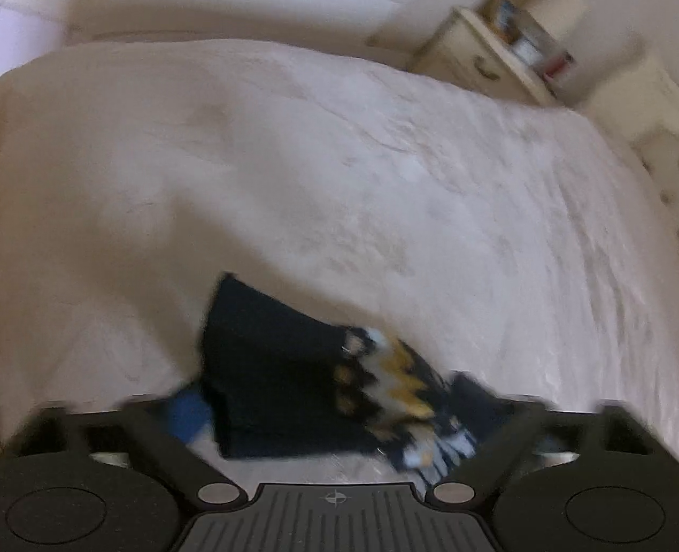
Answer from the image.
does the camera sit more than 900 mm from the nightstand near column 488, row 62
yes

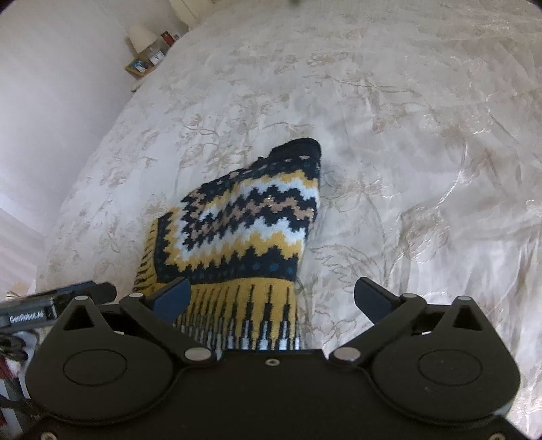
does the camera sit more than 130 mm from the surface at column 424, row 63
yes

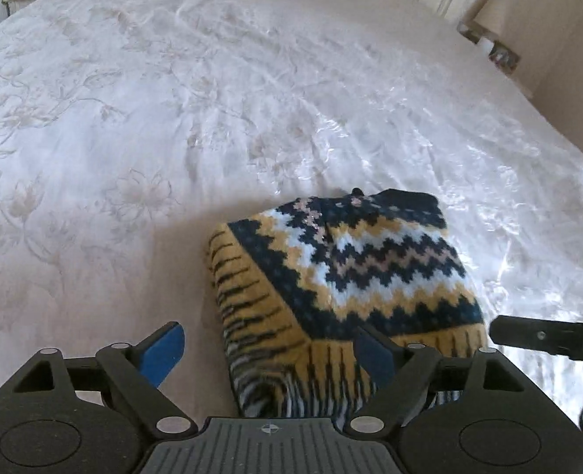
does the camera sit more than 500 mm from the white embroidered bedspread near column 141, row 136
no

